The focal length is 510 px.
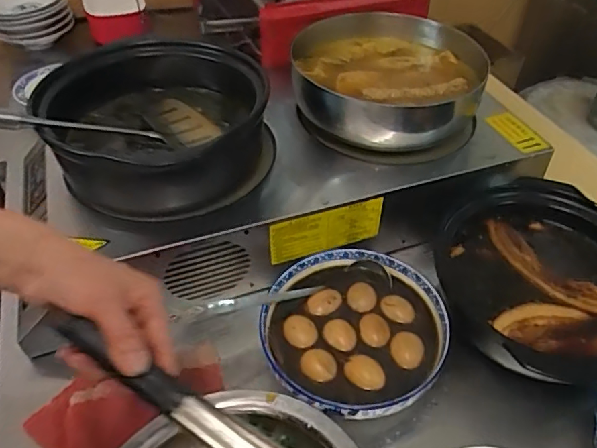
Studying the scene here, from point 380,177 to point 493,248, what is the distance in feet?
0.622

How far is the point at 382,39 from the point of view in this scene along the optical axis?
0.844m

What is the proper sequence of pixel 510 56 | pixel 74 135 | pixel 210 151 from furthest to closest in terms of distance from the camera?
pixel 510 56
pixel 74 135
pixel 210 151

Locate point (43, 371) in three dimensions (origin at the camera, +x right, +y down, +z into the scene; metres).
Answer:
(-0.314, 0.182, 0.662)

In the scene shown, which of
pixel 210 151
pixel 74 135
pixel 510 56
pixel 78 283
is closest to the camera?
pixel 78 283

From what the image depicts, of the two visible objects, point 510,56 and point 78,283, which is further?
point 510,56

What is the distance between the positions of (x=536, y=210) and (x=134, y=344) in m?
0.570

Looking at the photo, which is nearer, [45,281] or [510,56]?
[45,281]

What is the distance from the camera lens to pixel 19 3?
116.3cm

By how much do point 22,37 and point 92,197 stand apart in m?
0.763

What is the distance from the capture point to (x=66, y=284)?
39.1cm

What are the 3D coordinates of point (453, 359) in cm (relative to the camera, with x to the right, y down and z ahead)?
(20.3, 17.7, 65.4)

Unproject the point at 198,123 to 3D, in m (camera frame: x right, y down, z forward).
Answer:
(-0.141, -0.143, 0.734)

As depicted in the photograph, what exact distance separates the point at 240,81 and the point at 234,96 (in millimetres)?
28

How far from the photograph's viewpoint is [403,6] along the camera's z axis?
88.4cm

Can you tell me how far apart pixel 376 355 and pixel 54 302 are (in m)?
0.345

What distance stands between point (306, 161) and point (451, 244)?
255 millimetres

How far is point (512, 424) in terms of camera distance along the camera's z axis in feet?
1.977

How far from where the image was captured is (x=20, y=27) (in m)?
1.172

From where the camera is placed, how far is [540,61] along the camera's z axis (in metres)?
1.549

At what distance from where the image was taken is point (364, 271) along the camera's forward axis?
26.43 inches

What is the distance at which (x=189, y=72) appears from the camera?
2.485ft

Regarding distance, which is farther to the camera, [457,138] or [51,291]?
[457,138]
